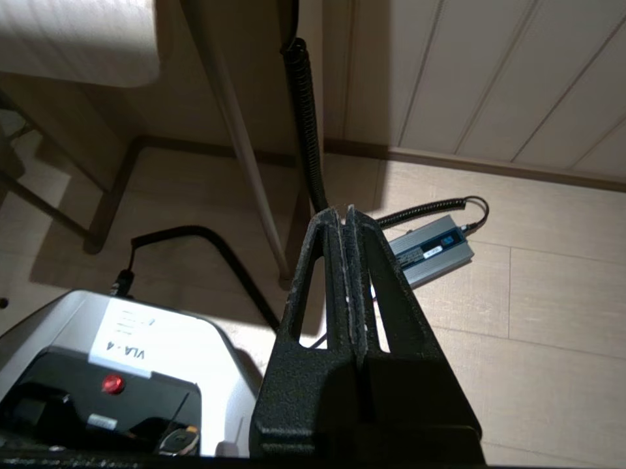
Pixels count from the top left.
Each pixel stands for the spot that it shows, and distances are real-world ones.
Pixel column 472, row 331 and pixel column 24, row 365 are 83.8 centimetres apart.
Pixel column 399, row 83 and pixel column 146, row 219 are 67.8 centimetres apart.
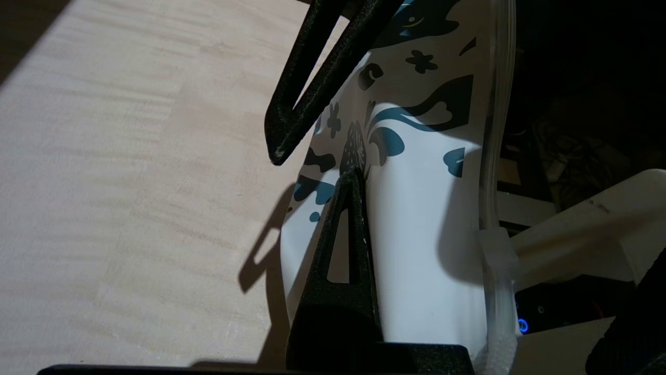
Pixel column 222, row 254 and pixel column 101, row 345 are 6.0 centimetres apart.
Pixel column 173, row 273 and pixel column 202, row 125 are 9.0 centimetres apart.
